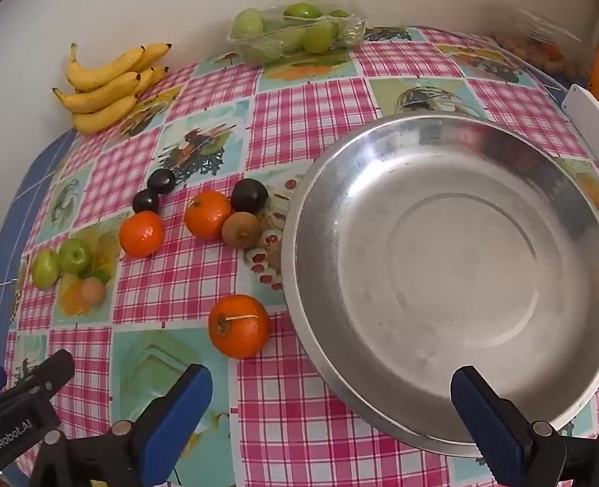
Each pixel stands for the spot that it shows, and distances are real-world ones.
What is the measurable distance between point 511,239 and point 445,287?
0.225 ft

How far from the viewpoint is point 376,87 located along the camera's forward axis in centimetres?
27.2

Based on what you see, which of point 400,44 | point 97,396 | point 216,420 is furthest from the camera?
point 400,44

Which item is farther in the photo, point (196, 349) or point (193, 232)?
point (193, 232)

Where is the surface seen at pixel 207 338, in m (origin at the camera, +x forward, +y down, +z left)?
(0.181, 0.062, 0.063)

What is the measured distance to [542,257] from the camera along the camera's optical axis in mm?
155

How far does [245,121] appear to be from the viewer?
11.11 inches

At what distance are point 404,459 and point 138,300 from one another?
0.223 meters

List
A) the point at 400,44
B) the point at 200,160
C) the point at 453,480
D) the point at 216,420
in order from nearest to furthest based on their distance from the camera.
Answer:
the point at 453,480 → the point at 216,420 → the point at 200,160 → the point at 400,44

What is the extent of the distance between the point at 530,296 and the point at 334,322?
0.448 ft

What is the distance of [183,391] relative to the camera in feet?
0.262

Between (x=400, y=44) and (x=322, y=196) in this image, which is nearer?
(x=322, y=196)

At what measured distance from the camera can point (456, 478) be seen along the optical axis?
104 millimetres

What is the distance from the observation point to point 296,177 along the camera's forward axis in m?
0.228

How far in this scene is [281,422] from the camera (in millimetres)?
145

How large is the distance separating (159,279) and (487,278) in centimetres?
24.2

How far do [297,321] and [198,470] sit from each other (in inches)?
4.95

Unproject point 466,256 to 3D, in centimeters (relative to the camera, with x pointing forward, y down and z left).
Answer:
(17.0, 0.6, -11.1)

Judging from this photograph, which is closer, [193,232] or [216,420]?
[216,420]

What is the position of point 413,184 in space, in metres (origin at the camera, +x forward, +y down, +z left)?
(0.203, -0.046, -0.084)

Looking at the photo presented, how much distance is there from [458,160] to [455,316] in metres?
0.128

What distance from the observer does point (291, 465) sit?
0.130 m

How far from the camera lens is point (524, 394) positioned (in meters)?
0.115
